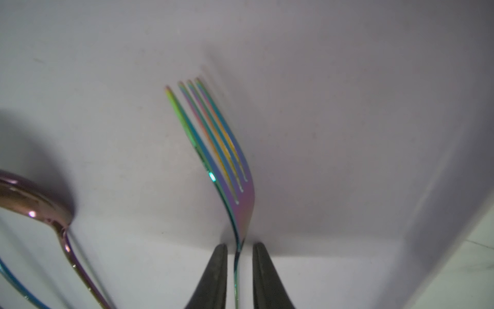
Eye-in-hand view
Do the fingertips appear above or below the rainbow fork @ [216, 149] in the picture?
below
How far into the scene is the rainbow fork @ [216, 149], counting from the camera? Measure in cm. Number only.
6.5
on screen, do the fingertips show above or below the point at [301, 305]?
above
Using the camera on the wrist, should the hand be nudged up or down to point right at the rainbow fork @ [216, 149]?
up
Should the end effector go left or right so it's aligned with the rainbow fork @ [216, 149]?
left
